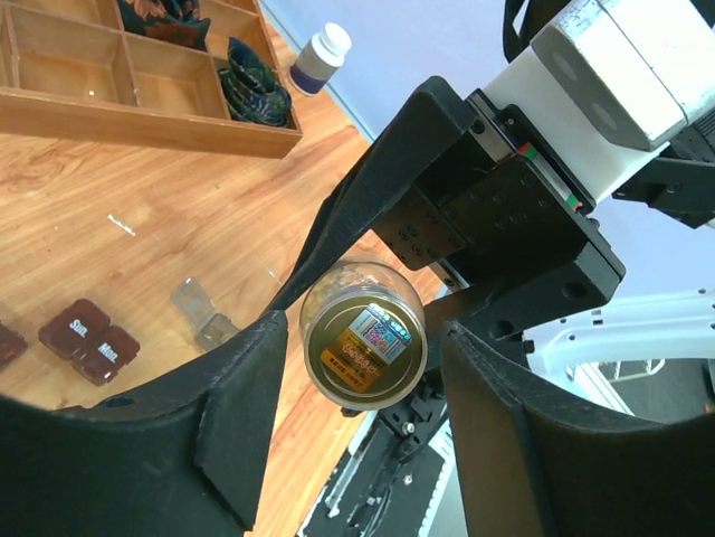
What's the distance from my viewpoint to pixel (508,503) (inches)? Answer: 3.0 in
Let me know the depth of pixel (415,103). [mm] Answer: 142 mm
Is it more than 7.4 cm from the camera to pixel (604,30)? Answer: Yep
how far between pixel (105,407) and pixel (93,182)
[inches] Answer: 14.8 in
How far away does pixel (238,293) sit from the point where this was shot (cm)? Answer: 42.3 cm
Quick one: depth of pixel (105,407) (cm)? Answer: 6.9 cm
